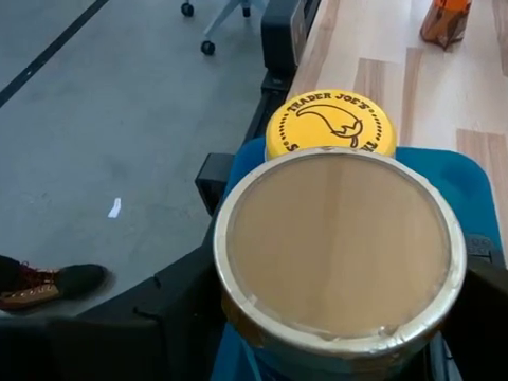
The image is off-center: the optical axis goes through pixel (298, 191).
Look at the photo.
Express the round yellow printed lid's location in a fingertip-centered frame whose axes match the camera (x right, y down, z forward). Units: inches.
(0.0, -1.8, 0.8)
